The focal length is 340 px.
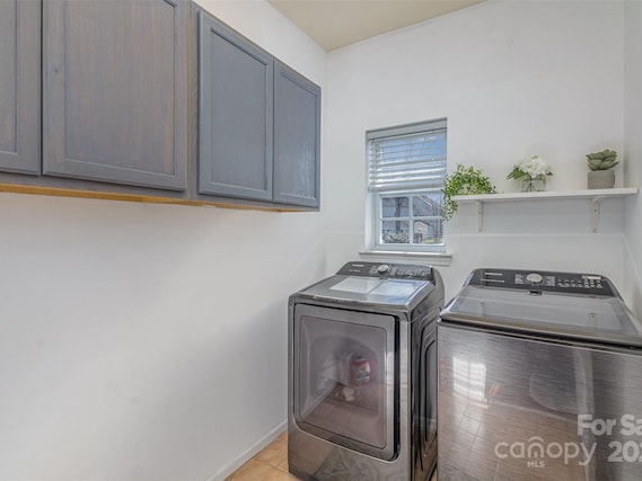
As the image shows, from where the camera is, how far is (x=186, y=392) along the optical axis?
1729mm

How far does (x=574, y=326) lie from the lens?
3.74 ft

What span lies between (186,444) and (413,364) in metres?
1.21

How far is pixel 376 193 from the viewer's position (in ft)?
8.83

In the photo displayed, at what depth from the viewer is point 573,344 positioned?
107 centimetres

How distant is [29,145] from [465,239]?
2.17 metres

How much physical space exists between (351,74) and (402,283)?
174 cm

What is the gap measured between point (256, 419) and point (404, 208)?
1.79 meters

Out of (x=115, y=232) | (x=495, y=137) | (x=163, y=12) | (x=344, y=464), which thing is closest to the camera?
(x=163, y=12)

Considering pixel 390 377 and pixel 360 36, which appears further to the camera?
pixel 360 36

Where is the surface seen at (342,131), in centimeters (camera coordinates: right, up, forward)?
(18, 89, 272)

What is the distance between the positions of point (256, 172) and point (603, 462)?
1667 mm

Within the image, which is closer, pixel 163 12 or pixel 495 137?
pixel 163 12

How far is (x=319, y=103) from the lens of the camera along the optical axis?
2039mm

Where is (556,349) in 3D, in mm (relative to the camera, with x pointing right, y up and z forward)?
(786, -365, 1092)

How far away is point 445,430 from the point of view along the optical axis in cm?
130

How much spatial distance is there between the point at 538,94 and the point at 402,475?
88.1 inches

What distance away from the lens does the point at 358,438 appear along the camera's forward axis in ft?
5.63

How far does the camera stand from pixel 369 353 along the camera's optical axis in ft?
5.59

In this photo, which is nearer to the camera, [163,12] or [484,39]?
[163,12]

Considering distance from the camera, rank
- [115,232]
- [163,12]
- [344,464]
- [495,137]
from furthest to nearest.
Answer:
[495,137]
[344,464]
[115,232]
[163,12]

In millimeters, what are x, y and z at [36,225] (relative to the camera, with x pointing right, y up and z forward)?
(-978, 50, 1197)

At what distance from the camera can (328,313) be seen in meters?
1.78
